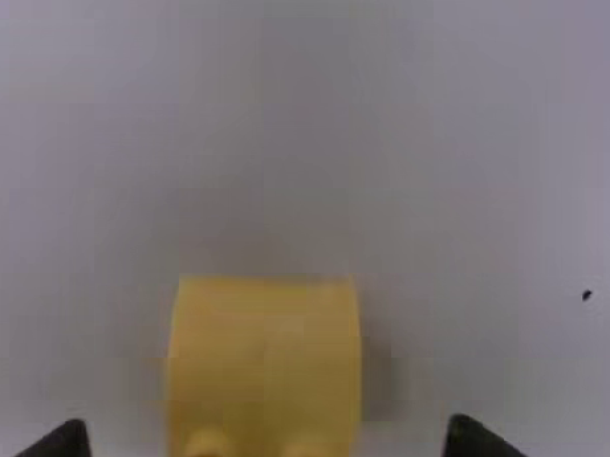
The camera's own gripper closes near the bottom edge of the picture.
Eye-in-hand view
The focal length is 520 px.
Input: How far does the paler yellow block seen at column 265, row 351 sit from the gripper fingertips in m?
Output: Approximately 0.022 metres
